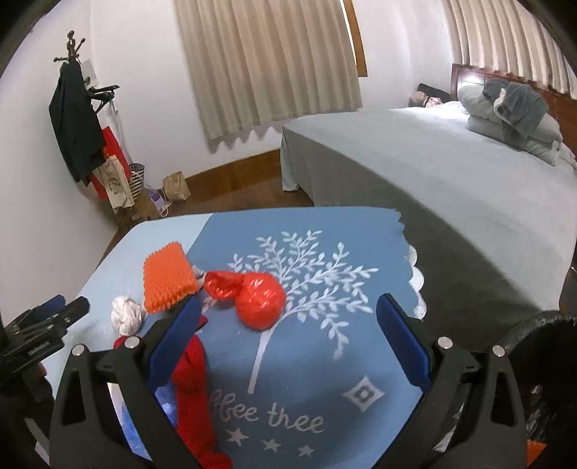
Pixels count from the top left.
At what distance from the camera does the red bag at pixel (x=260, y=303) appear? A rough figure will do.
191 mm
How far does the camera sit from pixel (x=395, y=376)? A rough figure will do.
142 mm
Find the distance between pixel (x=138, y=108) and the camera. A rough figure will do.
1370 mm
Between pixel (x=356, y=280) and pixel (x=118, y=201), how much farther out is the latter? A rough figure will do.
815 mm
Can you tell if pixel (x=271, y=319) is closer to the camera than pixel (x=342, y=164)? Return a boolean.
true
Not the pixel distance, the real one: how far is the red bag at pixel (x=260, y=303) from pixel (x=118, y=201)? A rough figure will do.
1374 mm
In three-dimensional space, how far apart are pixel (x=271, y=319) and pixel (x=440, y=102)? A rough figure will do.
2710 mm
